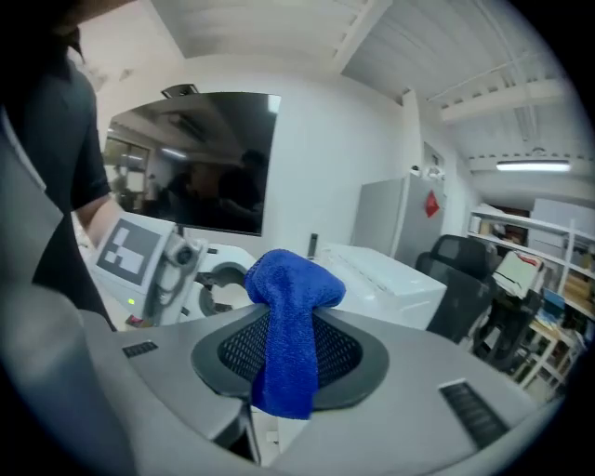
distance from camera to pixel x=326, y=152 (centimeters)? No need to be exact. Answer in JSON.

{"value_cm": 111}

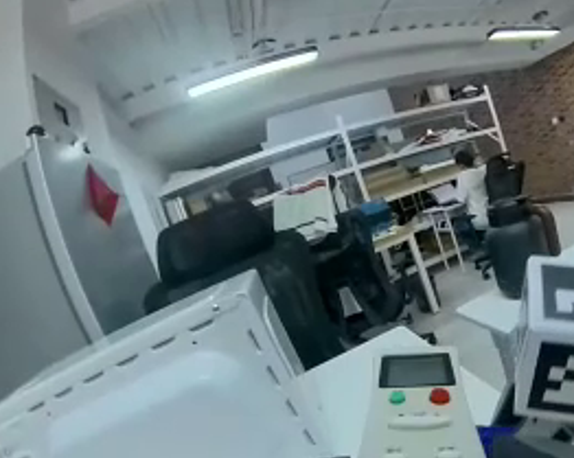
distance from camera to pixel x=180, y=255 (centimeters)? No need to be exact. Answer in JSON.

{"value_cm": 103}

